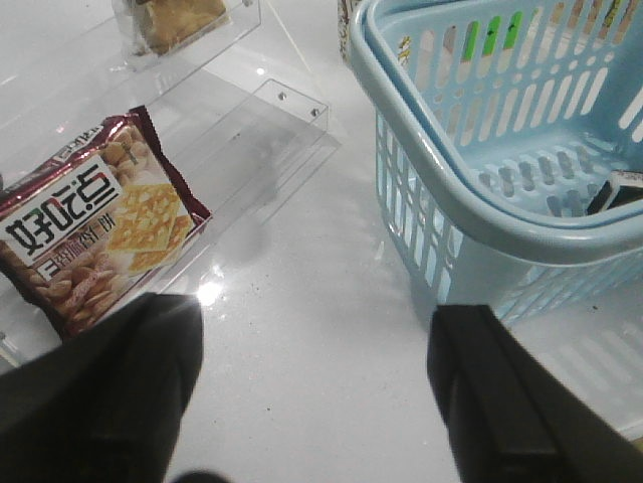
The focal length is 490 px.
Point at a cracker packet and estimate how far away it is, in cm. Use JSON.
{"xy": [105, 213], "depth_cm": 35.3}
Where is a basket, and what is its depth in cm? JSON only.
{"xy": [507, 101], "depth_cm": 45.3}
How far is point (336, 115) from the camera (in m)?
0.548
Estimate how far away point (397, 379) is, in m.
0.367
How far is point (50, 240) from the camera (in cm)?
32.8
